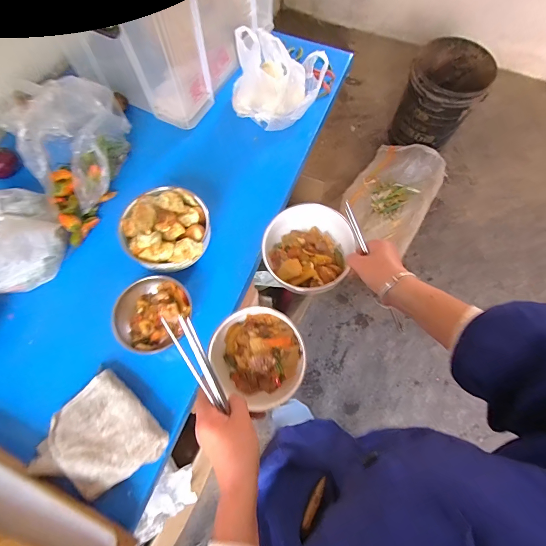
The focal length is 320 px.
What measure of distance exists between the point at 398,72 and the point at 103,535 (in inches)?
90.53

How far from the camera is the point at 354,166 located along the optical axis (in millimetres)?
1649

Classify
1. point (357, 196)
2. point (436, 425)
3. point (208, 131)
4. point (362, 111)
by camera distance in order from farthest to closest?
point (362, 111) → point (357, 196) → point (436, 425) → point (208, 131)

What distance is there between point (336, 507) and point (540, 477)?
160 millimetres

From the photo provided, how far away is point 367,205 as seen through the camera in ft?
5.07

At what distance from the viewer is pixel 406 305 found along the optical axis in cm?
44.3

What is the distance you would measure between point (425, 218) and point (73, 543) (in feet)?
5.30

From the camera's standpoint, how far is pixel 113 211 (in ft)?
2.38

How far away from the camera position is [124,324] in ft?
1.97

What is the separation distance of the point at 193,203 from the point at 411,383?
1.10 meters

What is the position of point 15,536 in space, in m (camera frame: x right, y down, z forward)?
(-0.356, 0.363, 0.446)

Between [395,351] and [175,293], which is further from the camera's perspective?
[395,351]

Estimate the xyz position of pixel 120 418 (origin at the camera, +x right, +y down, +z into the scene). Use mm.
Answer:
(-261, 250, 554)

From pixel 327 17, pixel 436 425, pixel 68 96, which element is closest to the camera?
pixel 68 96

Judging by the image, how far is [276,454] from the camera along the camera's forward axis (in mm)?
569

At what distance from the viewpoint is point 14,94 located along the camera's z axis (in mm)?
728

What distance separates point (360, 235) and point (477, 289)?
1.35 meters

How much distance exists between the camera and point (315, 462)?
0.50m

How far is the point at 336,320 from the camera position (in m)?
1.37

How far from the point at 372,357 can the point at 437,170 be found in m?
0.94

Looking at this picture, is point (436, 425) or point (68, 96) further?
point (436, 425)

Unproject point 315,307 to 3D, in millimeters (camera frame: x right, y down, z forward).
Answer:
(183, 148, 1388)

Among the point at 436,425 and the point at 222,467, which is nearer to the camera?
the point at 222,467
